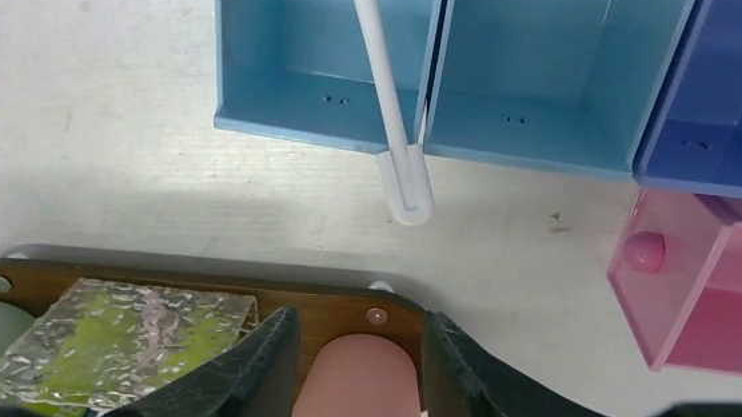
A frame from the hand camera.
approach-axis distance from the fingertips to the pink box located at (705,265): 4.4 cm
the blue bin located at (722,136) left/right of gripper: right
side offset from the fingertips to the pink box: right by 13.2 cm
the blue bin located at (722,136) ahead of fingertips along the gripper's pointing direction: 10.4 cm
